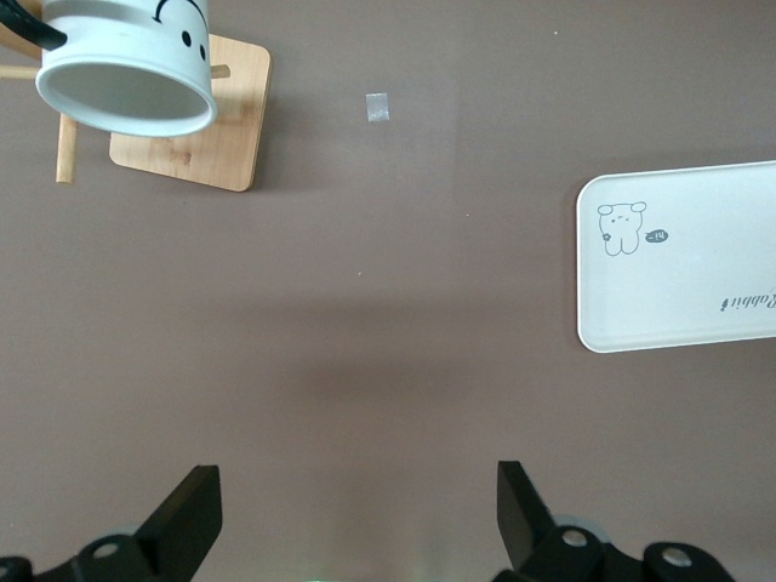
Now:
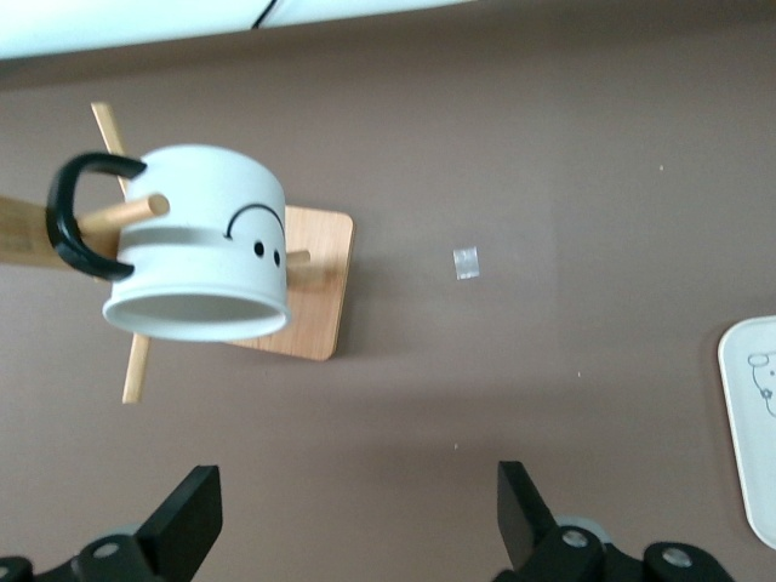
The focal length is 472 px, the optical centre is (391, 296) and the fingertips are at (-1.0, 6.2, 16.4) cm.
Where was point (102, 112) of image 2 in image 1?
out of view
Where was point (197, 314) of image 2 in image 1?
[124, 106]
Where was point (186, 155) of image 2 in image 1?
out of view
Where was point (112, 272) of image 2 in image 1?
[45, 38]
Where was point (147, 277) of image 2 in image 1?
[78, 45]
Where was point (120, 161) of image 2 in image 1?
out of view
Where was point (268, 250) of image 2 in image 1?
[194, 42]
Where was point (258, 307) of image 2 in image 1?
[184, 96]
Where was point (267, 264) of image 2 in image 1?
[194, 54]
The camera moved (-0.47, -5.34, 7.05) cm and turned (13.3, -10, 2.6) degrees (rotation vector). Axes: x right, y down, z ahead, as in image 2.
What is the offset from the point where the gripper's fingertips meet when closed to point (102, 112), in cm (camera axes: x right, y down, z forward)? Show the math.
Match in image 1: out of view, so can't triangulate
Estimated depth ≈ 27.3 cm
Right of the camera ≈ -17.0 cm
Down from the camera ≈ -10.8 cm
From the fingertips = (right, down, depth) - fingertips = (-17.0, -10.8, 27.3) - (-1.0, 6.2, 16.4) = (-16.0, -17.0, 10.9) cm
Would closing now pinch that exact spot? no
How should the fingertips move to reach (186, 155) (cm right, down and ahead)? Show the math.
Match in image 1: out of view, so can't triangulate
Estimated depth ≈ 24.2 cm
Right of the camera ≈ -10.7 cm
Down from the camera ≈ -7.3 cm
From the fingertips = (right, down, depth) - fingertips = (-10.7, -7.3, 24.2) - (-1.0, 6.2, 16.4) = (-9.7, -13.5, 7.8) cm
Would closing now pinch that exact spot? no
